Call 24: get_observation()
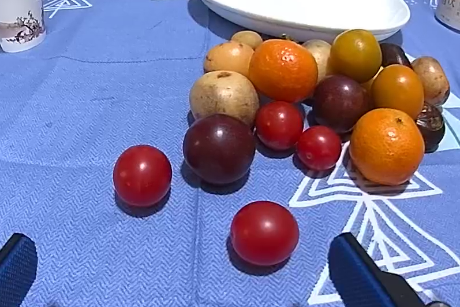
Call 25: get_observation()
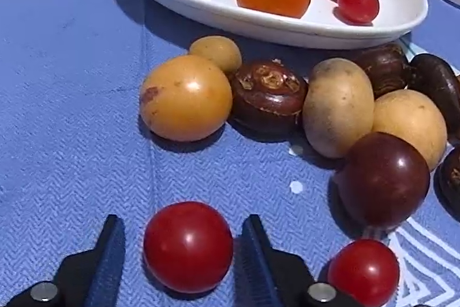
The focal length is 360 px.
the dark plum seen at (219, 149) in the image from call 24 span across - 4 cm
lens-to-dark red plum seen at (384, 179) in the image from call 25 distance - 12 cm
